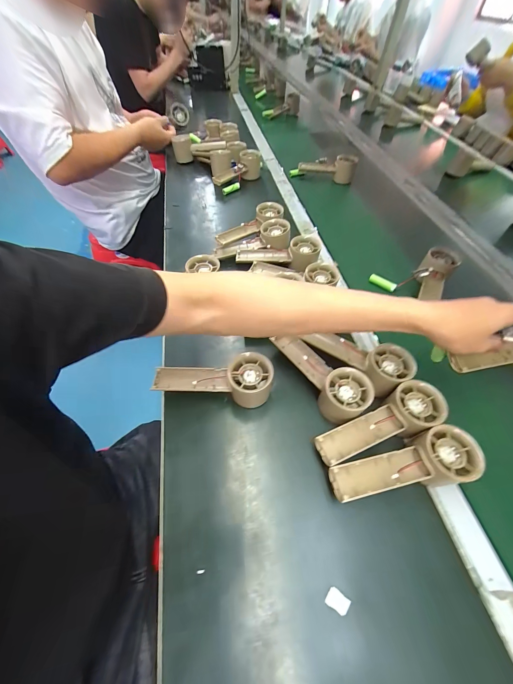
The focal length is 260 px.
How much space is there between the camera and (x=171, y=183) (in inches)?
30.22

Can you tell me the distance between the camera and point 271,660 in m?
0.229

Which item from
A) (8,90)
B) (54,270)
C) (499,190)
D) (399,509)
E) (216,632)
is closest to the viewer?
(54,270)

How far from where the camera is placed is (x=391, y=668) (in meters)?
0.232

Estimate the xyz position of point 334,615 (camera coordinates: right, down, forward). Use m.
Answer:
(0.073, 0.256, 0.246)

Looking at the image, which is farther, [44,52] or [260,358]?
[44,52]

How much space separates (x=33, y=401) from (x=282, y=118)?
4.530ft

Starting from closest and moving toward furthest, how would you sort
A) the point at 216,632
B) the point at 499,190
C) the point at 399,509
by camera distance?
the point at 216,632 < the point at 399,509 < the point at 499,190

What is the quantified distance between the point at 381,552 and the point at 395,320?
241 millimetres

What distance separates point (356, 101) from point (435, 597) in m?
1.965

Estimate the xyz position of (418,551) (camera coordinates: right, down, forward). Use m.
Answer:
(0.169, 0.219, 0.276)

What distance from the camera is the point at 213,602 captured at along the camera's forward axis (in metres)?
0.247

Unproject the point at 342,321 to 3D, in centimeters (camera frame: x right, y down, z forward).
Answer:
(9.2, -2.2, 28.1)

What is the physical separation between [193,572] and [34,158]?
90.3 cm

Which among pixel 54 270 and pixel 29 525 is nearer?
pixel 54 270

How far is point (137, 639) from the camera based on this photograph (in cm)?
36.9

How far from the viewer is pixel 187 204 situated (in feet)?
2.276

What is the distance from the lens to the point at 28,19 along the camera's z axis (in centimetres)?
53.7

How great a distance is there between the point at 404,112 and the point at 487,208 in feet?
1.651

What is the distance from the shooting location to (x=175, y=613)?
242 mm

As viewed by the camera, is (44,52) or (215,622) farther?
(44,52)

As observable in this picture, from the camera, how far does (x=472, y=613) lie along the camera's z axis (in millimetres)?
254

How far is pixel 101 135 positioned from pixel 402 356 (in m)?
0.890
